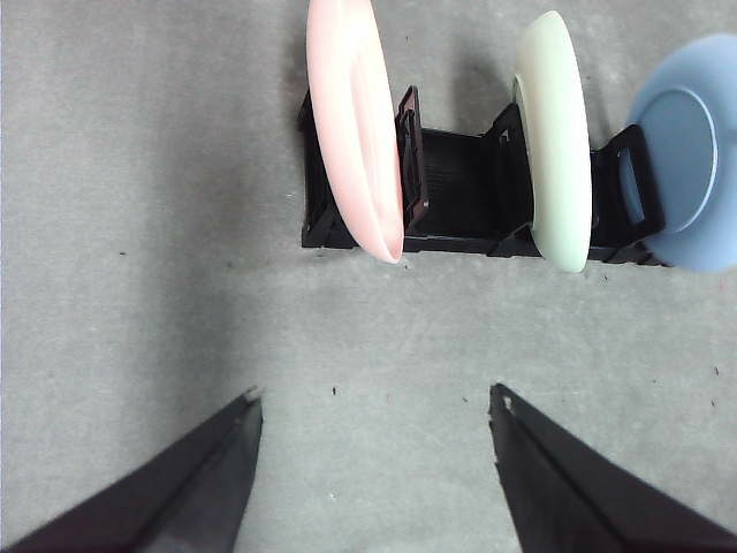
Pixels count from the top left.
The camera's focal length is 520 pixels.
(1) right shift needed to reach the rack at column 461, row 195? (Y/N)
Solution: Y.
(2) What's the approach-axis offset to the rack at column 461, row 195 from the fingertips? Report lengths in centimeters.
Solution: Approx. 36.2 cm.
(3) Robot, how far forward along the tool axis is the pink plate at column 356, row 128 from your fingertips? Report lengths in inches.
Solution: Approx. 7.4 in.
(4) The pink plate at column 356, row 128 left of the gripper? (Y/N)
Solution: Y.
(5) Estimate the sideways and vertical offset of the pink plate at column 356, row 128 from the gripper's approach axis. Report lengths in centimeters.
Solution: 1.2 cm left / 4.7 cm up.
